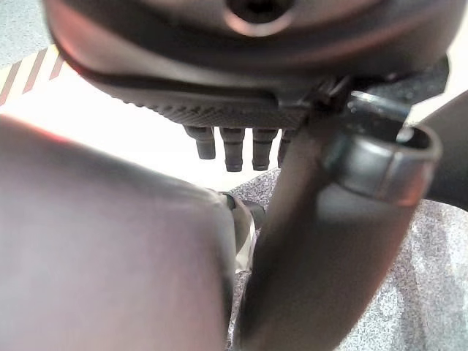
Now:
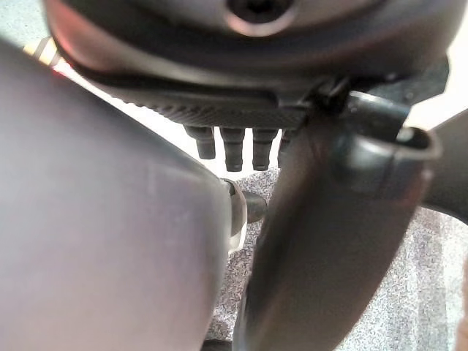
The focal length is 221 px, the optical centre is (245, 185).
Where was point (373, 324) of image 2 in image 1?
[386, 321]
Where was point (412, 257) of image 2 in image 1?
[417, 248]
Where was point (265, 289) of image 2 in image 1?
on the gripper
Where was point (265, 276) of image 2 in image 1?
on the gripper
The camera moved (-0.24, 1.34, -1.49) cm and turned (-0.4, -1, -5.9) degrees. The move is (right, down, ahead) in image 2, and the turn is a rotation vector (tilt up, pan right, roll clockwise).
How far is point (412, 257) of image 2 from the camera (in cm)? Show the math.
Match in image 1: (417, 248)
Lens distortion: small
Without the rotation = (417, 248) rotated by (0.4, 1, 5.9) degrees = (415, 265)
Disparity in y = 265 − 257 = 8 px, too small to triangulate
Estimated depth ≈ 51.7 cm
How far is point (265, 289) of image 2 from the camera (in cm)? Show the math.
Match in image 1: it moves with the camera, so can't triangulate
Estimated depth ≈ 6.5 cm
